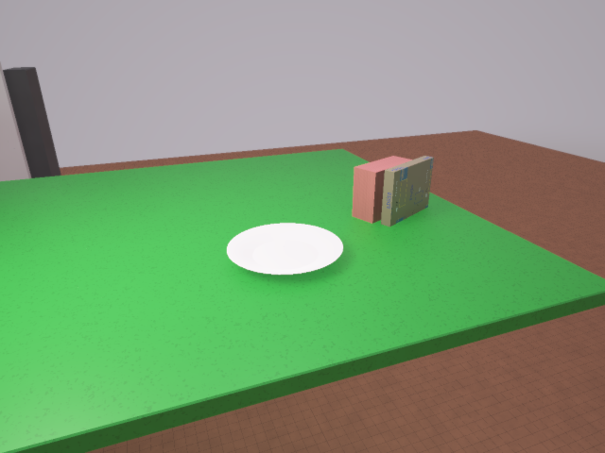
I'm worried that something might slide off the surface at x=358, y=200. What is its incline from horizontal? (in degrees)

90°

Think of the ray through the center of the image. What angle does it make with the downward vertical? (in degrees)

67°

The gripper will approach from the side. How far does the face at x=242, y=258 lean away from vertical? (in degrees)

69°

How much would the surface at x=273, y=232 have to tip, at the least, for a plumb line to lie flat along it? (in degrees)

68°

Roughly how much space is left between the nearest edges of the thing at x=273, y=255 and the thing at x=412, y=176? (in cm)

14.3 centimeters

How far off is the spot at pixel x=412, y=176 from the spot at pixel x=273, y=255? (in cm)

36.0 centimeters

